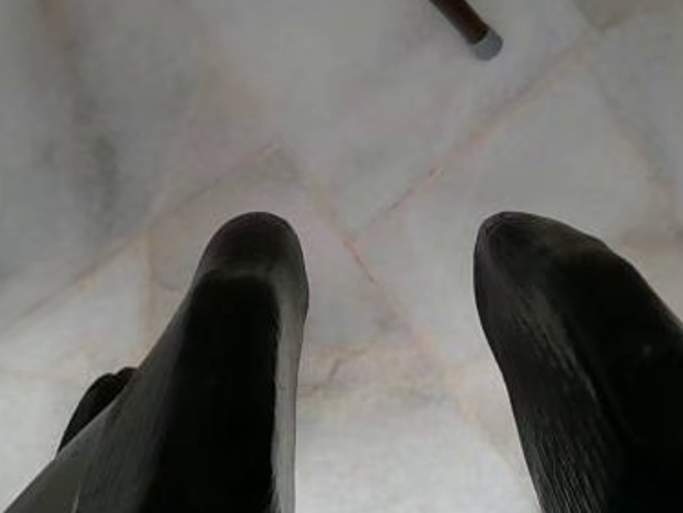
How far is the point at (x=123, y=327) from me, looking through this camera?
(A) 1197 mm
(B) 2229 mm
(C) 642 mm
C
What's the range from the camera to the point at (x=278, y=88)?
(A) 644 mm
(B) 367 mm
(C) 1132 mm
A
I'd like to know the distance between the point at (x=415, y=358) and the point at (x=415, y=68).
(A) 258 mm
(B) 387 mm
A
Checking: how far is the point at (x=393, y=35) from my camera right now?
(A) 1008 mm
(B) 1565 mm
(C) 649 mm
C
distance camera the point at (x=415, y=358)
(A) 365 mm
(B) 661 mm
B
